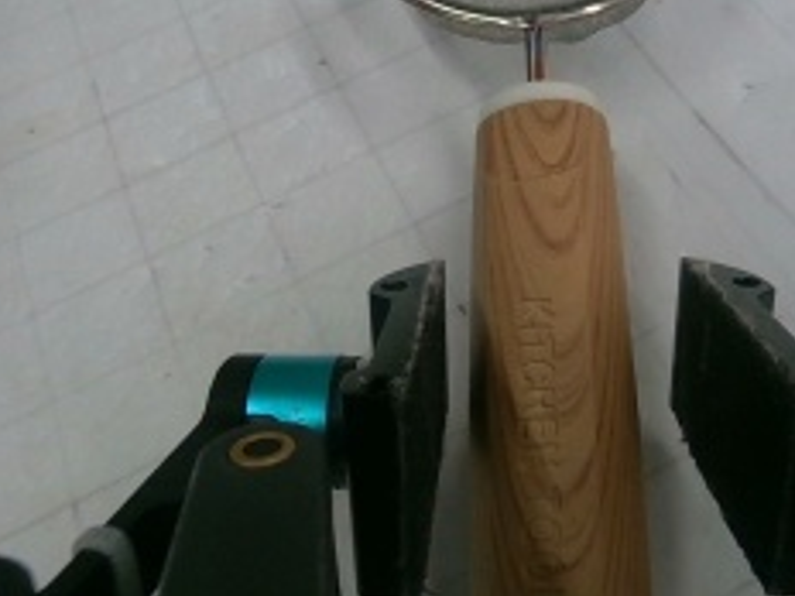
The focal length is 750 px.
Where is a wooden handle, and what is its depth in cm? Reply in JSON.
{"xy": [560, 529], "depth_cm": 8.9}
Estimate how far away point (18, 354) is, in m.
0.14
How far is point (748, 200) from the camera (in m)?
0.13
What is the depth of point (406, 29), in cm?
15.9
